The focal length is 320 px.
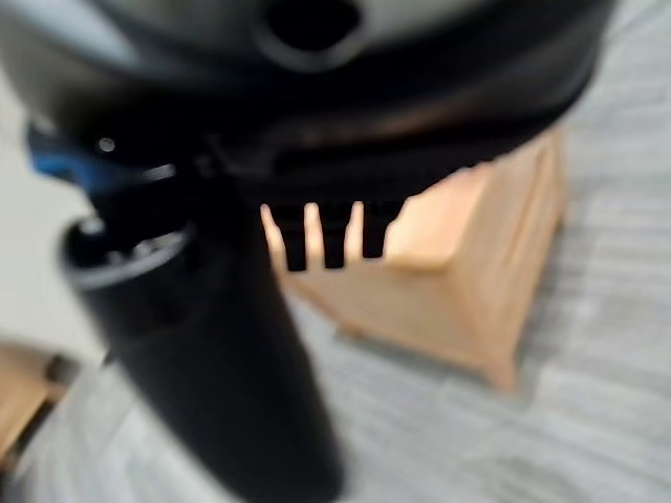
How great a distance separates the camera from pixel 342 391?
0.798 meters

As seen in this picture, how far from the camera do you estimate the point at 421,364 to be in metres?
0.735

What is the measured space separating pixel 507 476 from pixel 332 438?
0.641 metres

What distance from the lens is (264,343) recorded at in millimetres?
86

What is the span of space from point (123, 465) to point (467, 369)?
1.166m

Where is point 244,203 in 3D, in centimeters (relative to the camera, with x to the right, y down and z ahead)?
(-2.0, -1.3, 7.0)

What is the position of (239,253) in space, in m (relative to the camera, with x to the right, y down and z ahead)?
(-0.023, -0.002, 0.076)

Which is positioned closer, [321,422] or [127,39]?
[127,39]

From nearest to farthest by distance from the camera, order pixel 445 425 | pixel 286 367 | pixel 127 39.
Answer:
1. pixel 127 39
2. pixel 286 367
3. pixel 445 425

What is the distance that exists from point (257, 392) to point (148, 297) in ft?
0.131

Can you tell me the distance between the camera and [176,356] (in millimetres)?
76

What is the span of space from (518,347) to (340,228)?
0.688m

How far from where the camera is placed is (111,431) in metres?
1.191

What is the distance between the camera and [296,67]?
60 millimetres

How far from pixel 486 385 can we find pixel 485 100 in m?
0.718

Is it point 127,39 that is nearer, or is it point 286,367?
point 127,39

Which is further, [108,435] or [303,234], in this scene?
[108,435]

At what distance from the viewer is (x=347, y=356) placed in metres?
0.829

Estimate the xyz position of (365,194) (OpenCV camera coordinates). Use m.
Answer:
(0.007, -0.016, 0.076)

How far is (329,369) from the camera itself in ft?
2.742

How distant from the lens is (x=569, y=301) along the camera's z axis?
659 millimetres

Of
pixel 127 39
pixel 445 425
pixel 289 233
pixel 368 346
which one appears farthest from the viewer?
pixel 368 346
